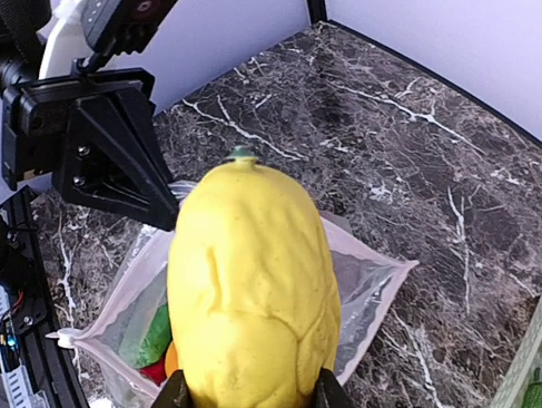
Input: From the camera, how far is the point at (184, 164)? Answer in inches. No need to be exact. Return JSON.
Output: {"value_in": 23}
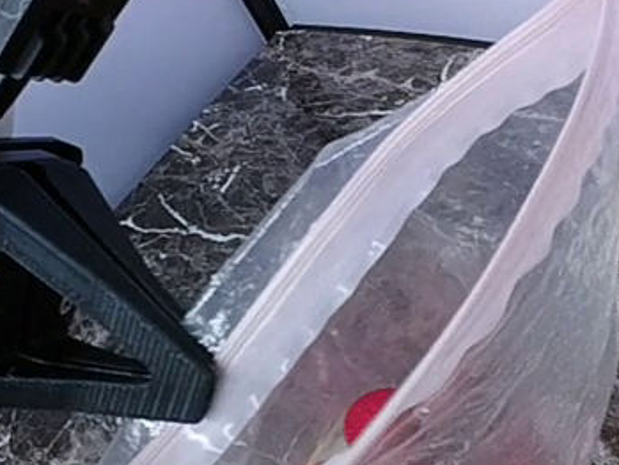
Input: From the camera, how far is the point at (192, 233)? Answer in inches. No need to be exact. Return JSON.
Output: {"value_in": 24}
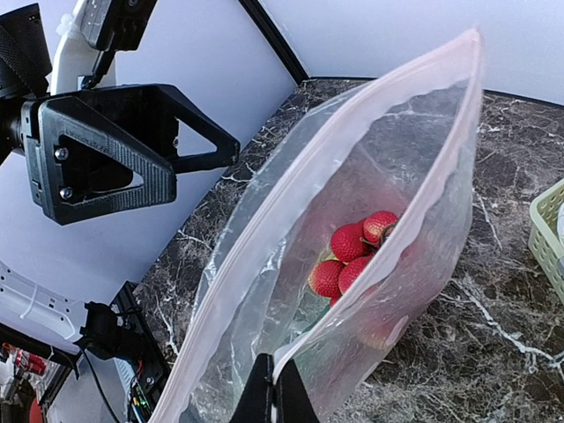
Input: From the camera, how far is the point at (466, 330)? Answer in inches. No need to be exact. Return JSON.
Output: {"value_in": 11}
